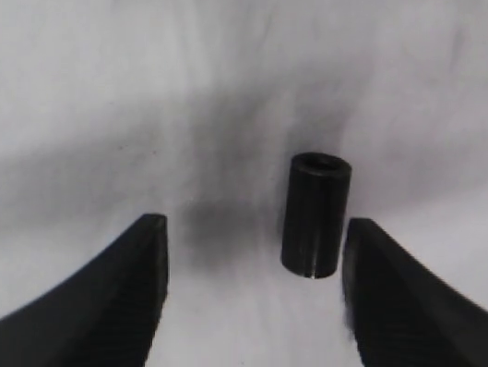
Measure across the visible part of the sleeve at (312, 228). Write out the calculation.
Real size ≈ 3.6 cm
Endpoints: (307, 277), (322, 154)
Size in pixels = √((322 - 307)² + (277 - 154)²) = 124 px
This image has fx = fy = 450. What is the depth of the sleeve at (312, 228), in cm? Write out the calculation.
Distance = focal length × real size / size in pixels = 450 × 3.6 / 124 = 13.1 cm
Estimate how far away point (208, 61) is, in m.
0.122
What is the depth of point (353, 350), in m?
0.167
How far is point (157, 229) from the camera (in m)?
0.104
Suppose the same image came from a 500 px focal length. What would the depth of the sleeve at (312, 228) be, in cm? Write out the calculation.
Distance = focal length × real size / size in pixels = 500 × 3.6 / 124 = 14.5 cm
